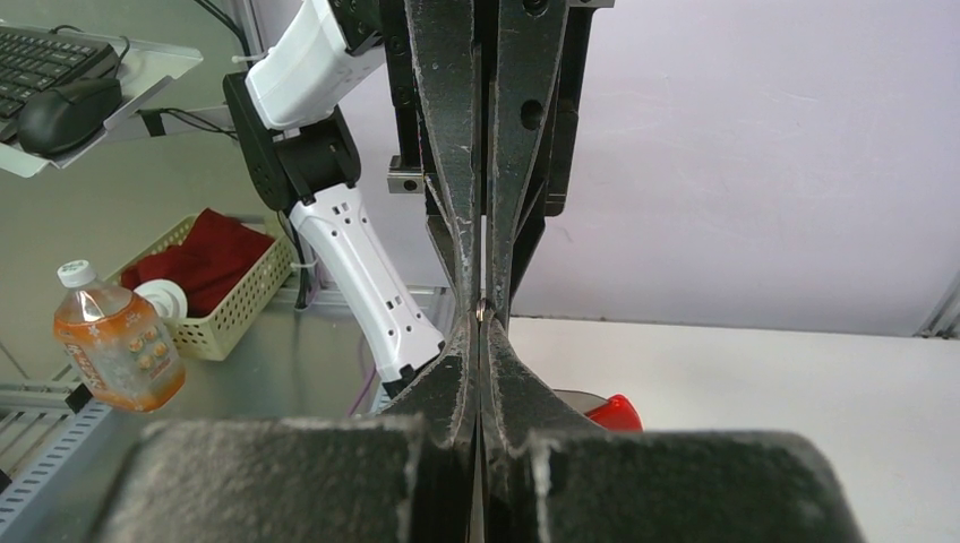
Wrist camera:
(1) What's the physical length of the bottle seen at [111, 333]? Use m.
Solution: 0.199 m end to end.
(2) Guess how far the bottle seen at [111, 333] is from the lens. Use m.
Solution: I'd estimate 0.536 m.
